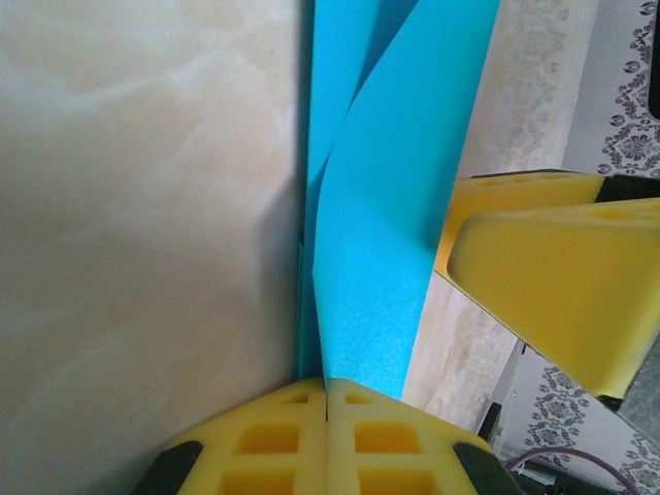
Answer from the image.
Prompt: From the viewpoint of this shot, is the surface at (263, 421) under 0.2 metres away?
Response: Yes.

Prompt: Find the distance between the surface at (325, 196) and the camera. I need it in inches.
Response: About 3.2 inches.

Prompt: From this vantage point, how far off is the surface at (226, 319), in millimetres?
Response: About 70 millimetres.

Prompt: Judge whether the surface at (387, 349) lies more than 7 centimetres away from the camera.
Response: Yes.

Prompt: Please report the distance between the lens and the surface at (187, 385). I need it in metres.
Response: About 0.066 metres.

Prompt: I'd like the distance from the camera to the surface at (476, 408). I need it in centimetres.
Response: About 35.9 centimetres.

